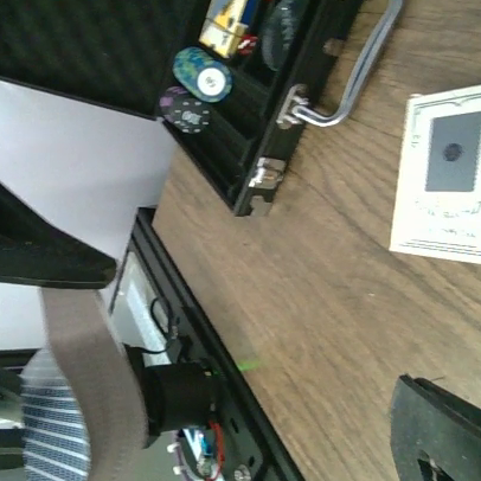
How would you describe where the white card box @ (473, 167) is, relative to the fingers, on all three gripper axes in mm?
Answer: 143 mm right / 7 mm up / 152 mm forward
